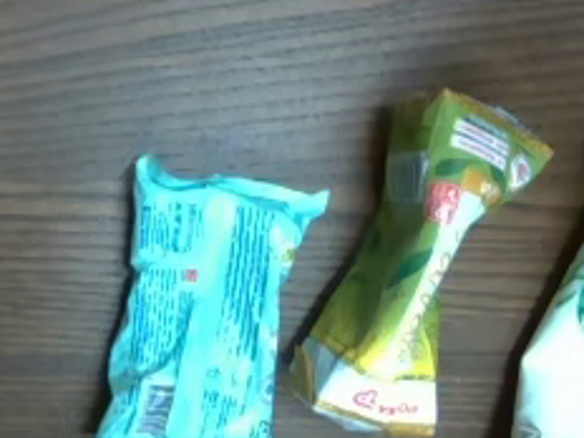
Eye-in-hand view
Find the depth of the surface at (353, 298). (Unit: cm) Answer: 33.5
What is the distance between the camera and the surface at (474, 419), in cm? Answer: 38.1
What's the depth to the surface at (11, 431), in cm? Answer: 33.0
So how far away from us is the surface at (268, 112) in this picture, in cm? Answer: 36.3
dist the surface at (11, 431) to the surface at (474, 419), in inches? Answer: 8.1
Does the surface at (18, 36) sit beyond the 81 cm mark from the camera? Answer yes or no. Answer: no
